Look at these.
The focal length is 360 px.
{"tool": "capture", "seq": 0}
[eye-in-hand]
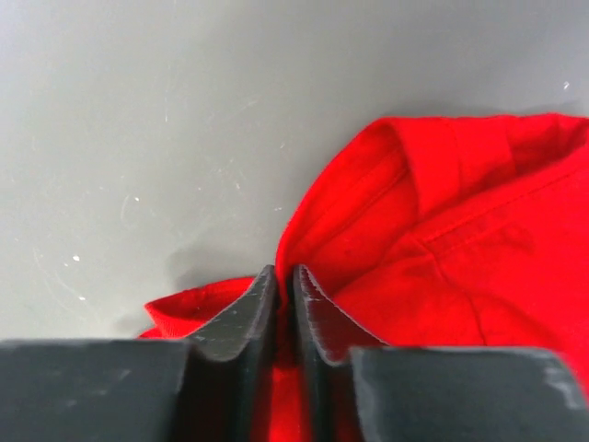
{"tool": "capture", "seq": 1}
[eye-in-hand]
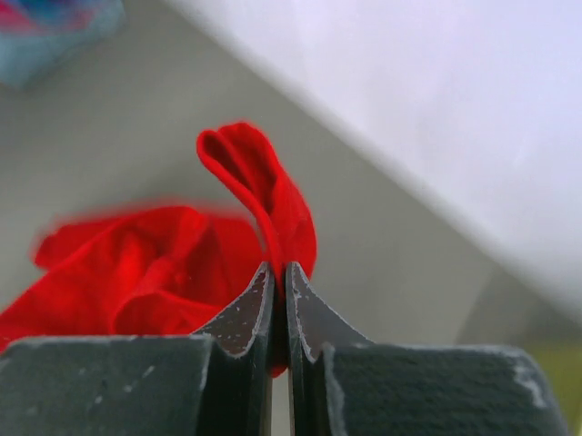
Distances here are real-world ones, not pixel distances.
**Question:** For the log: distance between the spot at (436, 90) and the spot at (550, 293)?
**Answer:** About 0.360 m

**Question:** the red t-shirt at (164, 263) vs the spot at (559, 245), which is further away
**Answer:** The spot at (559, 245)

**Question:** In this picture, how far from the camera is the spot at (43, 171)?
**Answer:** About 0.448 m

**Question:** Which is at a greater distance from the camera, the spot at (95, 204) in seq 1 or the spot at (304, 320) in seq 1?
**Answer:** The spot at (95, 204) in seq 1

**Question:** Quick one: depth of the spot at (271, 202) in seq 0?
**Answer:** About 0.148 m

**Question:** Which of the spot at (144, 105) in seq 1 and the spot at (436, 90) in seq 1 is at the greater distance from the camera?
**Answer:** The spot at (144, 105) in seq 1

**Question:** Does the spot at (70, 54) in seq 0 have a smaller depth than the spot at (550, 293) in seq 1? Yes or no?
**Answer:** Yes

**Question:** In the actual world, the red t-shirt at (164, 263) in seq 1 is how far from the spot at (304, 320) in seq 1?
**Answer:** About 0.323 m

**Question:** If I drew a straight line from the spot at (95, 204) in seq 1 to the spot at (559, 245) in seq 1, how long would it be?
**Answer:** About 0.590 m

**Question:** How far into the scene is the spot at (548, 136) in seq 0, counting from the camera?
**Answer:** About 0.125 m

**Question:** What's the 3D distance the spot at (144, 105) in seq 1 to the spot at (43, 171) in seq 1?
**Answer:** About 0.156 m

